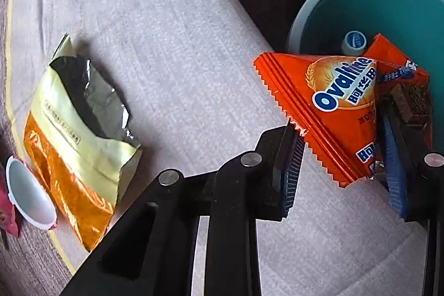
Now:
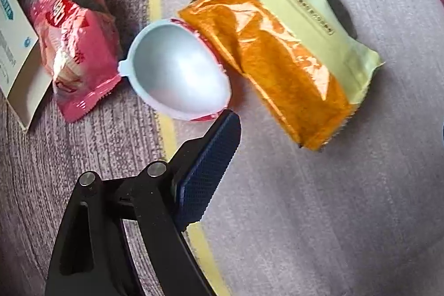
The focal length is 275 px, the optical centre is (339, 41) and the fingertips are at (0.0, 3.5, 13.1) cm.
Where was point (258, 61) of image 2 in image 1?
[54, 179]
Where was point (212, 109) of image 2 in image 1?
[53, 220]
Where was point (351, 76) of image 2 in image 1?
[105, 179]
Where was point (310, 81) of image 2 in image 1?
[82, 191]
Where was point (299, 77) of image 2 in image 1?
[77, 187]
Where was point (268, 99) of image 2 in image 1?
[65, 212]
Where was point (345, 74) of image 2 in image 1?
[97, 179]
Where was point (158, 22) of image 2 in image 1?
[9, 160]
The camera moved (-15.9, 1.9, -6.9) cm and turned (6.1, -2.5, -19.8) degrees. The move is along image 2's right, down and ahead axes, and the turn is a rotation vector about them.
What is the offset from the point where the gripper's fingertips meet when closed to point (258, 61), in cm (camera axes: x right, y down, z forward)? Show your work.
In image 1: (54, 179)
Lens distortion: too large to triangulate
Depth ≈ 15.4 cm
Right of the camera ≈ -4.7 cm
Down from the camera ≈ 1.1 cm
Offset = (right, down, depth) − fingertips = (-4.7, 1.1, 15.4) − (0.0, 3.5, 13.1) = (-4.7, -2.4, 2.3) cm
Between the fingers? no
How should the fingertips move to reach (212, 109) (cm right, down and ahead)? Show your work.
In image 1: (53, 220)
Lens distortion: too large to triangulate
Depth ≈ 14.2 cm
Right of the camera ≈ -7.3 cm
Down from the camera ≈ 3.9 cm
Offset = (right, down, depth) − fingertips = (-7.3, 3.9, 14.2) − (0.0, 3.5, 13.1) = (-7.3, 0.4, 1.1) cm
Between the fingers? no
